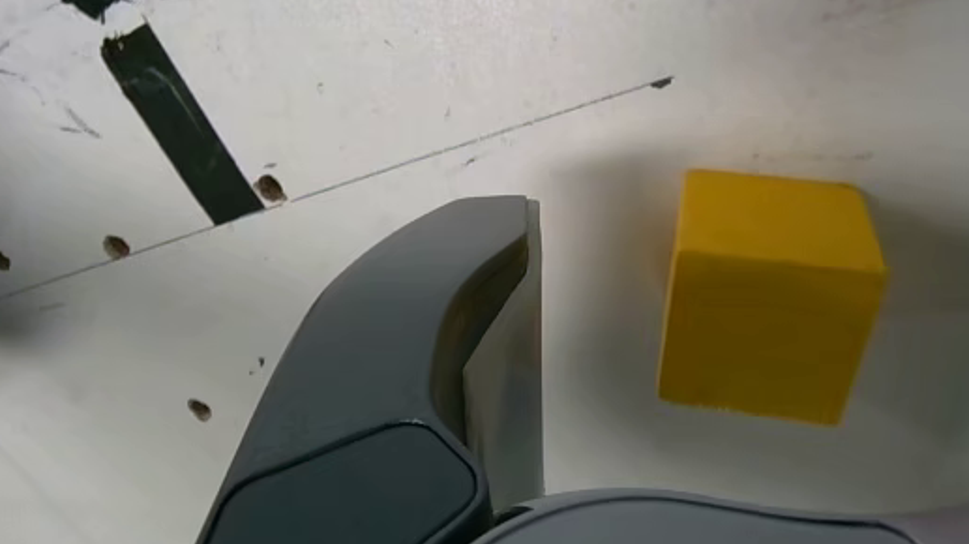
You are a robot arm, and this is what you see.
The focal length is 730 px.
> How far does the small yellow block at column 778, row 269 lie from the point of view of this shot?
approx. 5.3 in
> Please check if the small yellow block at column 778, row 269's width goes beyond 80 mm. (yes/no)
no
